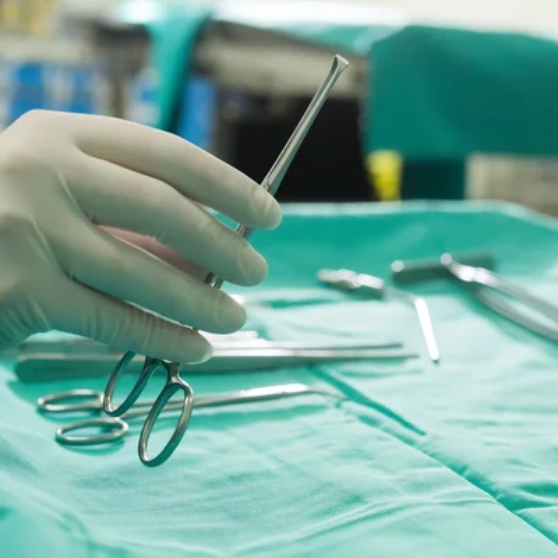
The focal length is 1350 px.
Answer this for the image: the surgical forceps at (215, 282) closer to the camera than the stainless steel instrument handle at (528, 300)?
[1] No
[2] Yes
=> 2
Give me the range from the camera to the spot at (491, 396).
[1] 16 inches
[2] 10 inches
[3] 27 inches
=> 3
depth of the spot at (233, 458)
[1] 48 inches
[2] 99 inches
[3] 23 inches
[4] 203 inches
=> 3
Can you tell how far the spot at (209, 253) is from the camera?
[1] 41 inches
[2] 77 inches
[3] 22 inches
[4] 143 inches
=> 3
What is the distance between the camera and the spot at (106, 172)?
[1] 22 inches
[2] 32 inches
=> 1
